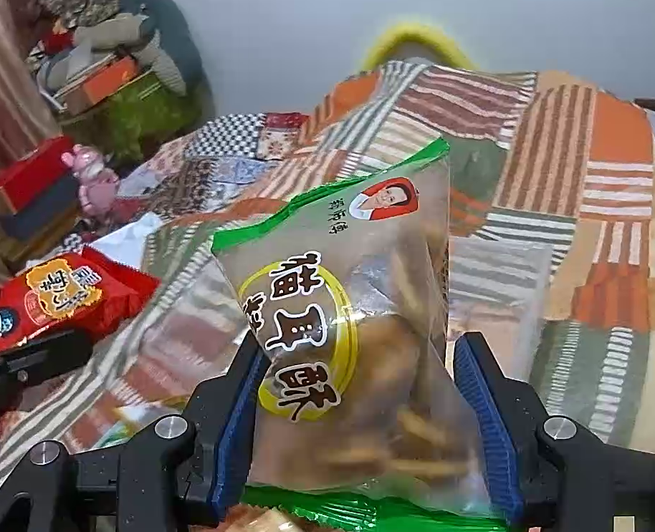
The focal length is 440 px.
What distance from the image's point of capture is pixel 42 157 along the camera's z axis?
102.7cm

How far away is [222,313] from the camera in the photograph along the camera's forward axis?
0.410m

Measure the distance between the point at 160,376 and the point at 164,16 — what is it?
65.65 inches

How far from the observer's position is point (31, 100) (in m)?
1.488

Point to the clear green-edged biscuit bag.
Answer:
(345, 334)

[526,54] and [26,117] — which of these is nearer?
[526,54]

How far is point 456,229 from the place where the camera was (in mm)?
572

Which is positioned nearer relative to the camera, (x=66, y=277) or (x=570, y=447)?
(x=570, y=447)

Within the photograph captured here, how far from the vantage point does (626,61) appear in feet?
3.835

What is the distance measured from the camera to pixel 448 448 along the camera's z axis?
0.270 ft

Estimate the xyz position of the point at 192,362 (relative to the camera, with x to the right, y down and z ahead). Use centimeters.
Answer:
(-12.6, 9.1, 39.4)

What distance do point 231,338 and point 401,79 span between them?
55.7 cm

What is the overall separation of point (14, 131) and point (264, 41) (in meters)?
1.133

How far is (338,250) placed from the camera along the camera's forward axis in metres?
0.095

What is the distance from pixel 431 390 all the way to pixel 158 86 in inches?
72.13

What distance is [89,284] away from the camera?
0.204 m

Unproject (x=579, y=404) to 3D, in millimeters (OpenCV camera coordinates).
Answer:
(159, 92, 241)

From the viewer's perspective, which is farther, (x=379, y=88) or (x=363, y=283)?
(x=379, y=88)
